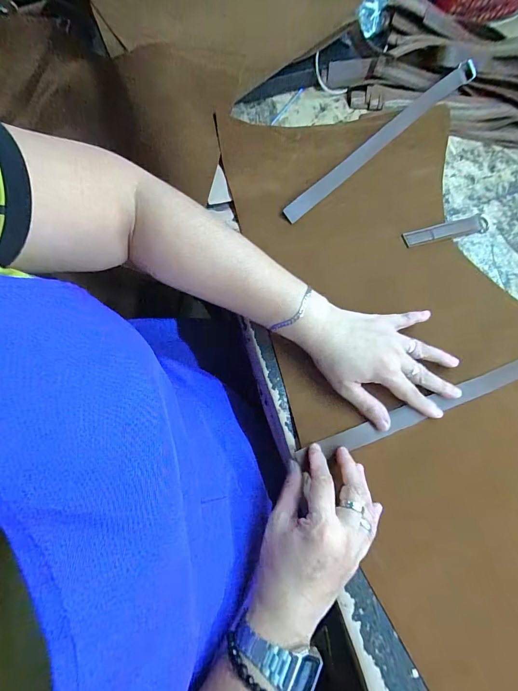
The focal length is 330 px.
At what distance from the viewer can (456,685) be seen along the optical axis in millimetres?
288

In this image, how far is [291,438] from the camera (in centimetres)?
33.8

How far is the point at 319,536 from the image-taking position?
251 mm

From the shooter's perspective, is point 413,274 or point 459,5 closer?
point 413,274

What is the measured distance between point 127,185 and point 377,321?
260 millimetres

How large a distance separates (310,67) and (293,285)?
1.170ft

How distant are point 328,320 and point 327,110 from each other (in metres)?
0.343

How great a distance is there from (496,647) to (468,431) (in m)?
0.191

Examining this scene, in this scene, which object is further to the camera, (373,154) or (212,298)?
(373,154)

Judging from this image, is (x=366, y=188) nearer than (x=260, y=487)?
No

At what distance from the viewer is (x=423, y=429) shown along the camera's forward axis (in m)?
0.343

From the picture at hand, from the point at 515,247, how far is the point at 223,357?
41.7 centimetres

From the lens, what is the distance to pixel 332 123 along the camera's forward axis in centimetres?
46.3

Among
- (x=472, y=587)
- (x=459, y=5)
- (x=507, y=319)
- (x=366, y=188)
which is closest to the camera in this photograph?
(x=472, y=587)

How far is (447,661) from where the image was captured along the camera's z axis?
0.292 metres

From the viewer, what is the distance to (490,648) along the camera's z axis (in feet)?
0.988

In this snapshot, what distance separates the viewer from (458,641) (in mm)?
299

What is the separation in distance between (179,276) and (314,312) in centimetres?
12.9

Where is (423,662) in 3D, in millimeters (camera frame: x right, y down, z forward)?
(143, 275, 288)

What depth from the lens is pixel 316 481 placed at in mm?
283

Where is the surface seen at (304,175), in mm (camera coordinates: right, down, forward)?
(59, -221, 431)

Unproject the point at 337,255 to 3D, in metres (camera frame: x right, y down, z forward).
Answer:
(0.097, -0.110, 0.409)

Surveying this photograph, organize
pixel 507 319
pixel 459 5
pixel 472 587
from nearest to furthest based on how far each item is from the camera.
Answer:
pixel 472 587 → pixel 507 319 → pixel 459 5
